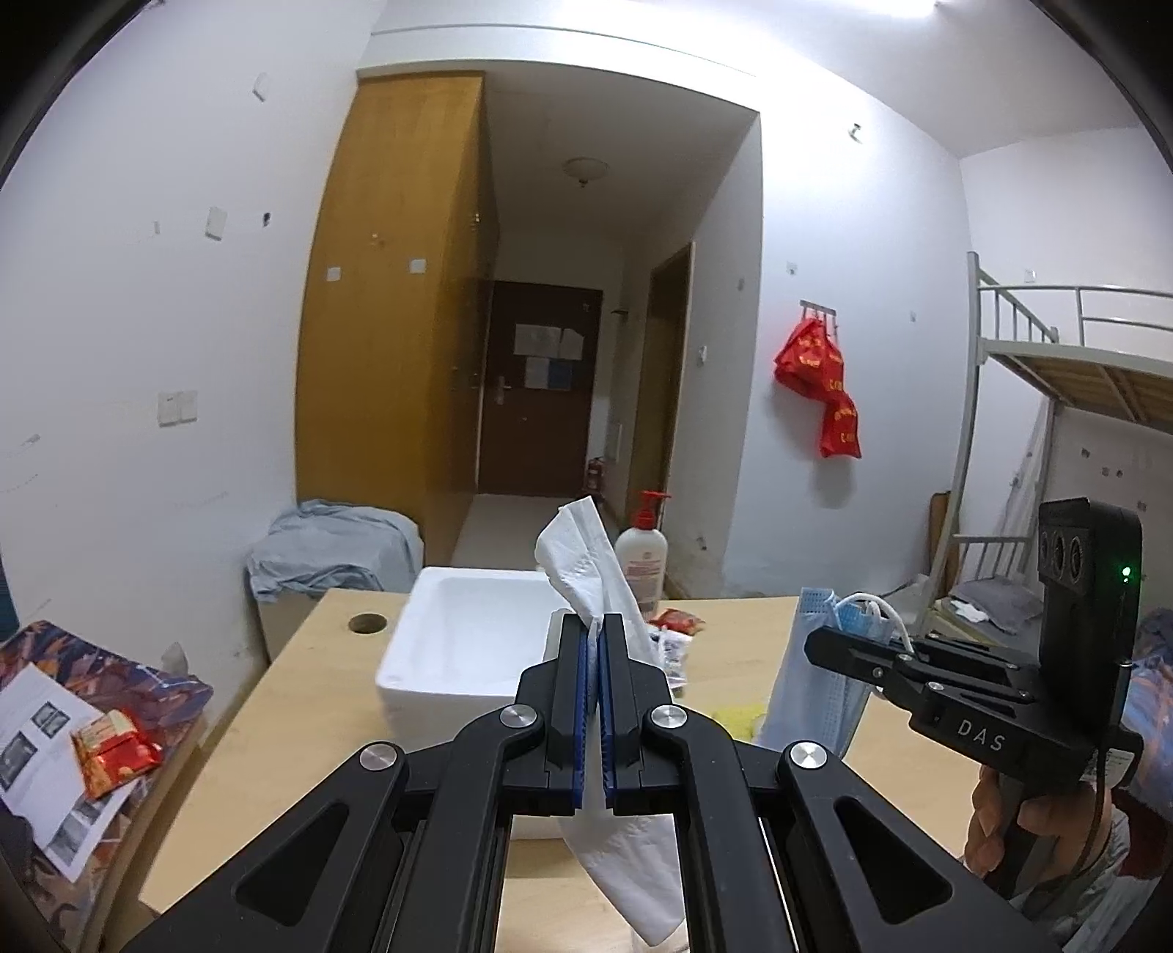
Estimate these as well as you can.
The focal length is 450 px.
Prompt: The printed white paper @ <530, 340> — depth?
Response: 401.5 cm

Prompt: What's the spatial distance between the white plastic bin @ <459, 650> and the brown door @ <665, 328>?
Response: 297.4 cm

